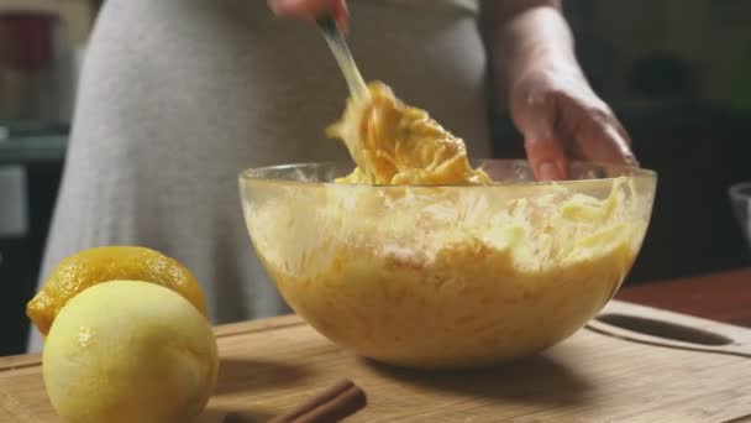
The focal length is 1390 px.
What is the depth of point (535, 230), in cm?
72.4
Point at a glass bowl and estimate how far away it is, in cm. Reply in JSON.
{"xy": [447, 256], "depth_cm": 71.4}
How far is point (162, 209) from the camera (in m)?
1.027
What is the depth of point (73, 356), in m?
0.654
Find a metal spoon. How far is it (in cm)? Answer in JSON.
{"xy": [344, 57], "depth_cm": 78.9}
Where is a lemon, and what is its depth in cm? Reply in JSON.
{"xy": [109, 271], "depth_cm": 73.2}
